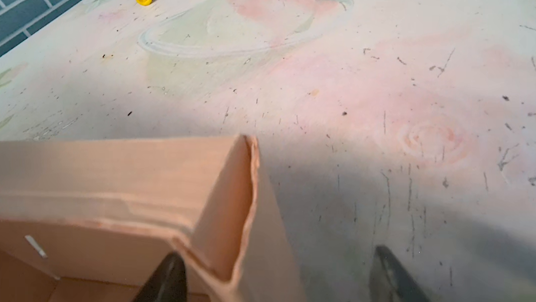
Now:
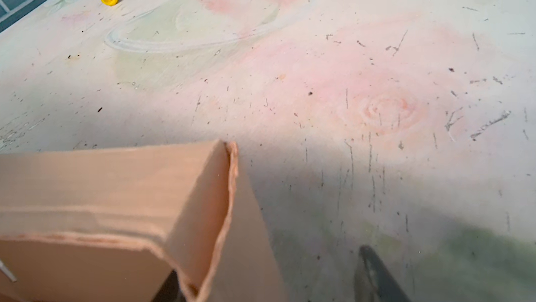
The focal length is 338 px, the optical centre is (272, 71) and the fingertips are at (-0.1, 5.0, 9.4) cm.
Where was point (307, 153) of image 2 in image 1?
[339, 180]
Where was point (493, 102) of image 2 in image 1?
out of view
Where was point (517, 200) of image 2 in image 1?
out of view
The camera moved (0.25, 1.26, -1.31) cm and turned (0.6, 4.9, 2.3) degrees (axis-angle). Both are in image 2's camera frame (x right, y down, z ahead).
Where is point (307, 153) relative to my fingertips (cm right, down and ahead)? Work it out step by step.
Match in image 1: (339, 180)
Lens distortion: small
Corrected for the turn = (339, 180) rotated by (-0.6, -4.9, -2.3) degrees = (314, 180)
Shift in y = 180 - 153 = 27 px
Pixels from centre = 180 - 71 = 109 px
Depth = (focal length * move down - pixels from centre * move ahead) / shift = (338 * 1.26 - 109 * (-1.31)) / 27 = (425.88 - (-142.79)) / 27 = 568.67 / 27 = 21.1 cm
Right of the camera ~ 2.2 cm
Down from the camera ~ 4.7 cm
Offset = (right, down, depth) - fingertips = (2.2, 4.7, 21.1) - (-0.1, 5.0, 9.4) = (2.3, -0.3, 11.7) cm
Between the fingers? no
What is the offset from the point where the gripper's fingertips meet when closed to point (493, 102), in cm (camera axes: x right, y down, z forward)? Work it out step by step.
Match in image 1: out of view, so can't triangulate
Estimated depth ~ 19.9 cm
Right of the camera = (x - centre x) * depth / focal length = (493 - 272) * 19.9 / 338 = 13.0 cm
Down from the camera = (y - centre y) * depth / focal length = (102 - 71) * 19.9 / 338 = 1.8 cm
Offset = (right, down, depth) - fingertips = (13.0, 1.8, 19.9) - (-0.1, 5.0, 9.4) = (13.1, -3.2, 10.5) cm
Between the fingers? no
